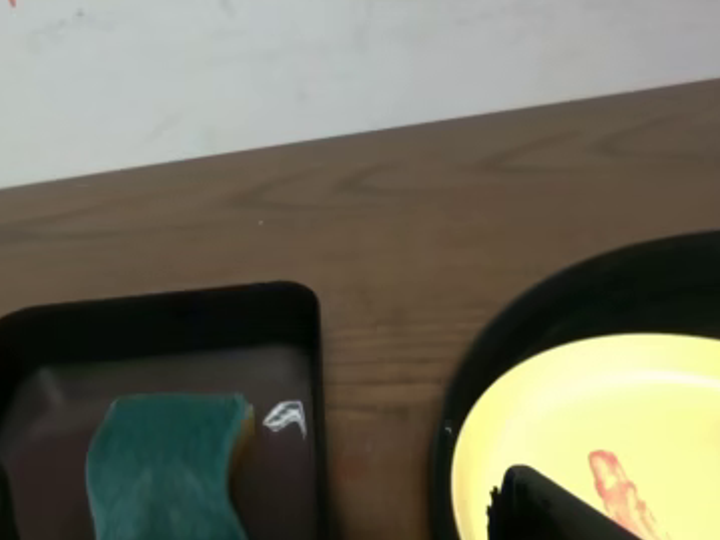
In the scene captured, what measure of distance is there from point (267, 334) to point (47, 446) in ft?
0.431

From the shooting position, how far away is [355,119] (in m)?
0.604

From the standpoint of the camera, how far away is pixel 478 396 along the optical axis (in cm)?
32.0

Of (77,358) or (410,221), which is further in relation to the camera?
(410,221)

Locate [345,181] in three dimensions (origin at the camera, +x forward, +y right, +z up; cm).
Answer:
(53.9, -1.4, 7.2)

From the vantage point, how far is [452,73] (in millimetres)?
594

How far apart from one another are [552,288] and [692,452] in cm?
11.2

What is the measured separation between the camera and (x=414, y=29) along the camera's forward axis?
566mm

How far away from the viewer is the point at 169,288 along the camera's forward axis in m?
0.430

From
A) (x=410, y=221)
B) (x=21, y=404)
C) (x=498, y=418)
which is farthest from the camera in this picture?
(x=410, y=221)

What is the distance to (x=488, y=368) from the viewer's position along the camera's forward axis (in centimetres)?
33.3

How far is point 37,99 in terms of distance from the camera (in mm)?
543

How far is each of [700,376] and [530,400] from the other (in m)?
0.075

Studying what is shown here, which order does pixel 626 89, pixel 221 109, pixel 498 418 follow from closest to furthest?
pixel 498 418, pixel 221 109, pixel 626 89

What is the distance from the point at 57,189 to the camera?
578 millimetres

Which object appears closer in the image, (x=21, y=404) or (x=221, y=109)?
(x=21, y=404)

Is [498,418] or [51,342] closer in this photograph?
[498,418]

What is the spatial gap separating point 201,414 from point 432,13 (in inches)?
16.22

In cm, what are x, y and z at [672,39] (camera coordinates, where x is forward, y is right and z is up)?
(61.6, 26.8, 20.1)

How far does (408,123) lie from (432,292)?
0.256 metres

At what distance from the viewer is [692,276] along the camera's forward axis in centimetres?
38.8

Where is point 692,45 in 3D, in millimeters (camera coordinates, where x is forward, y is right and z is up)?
(623, 287, 198)

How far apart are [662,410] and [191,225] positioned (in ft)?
1.113
